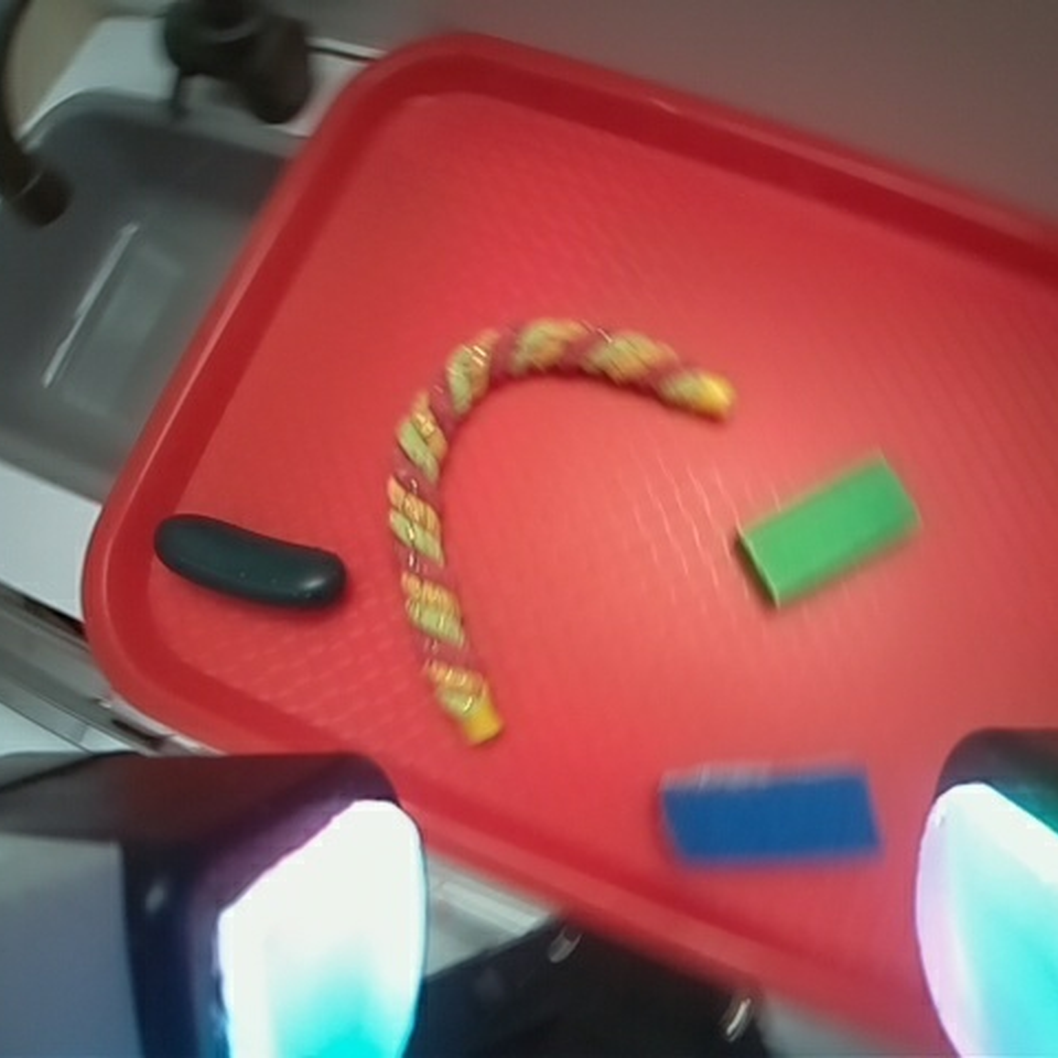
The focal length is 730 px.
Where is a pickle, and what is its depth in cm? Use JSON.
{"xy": [247, 565], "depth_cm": 25.4}
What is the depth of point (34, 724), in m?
0.262
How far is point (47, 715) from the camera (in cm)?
26.3
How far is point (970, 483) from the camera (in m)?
0.276
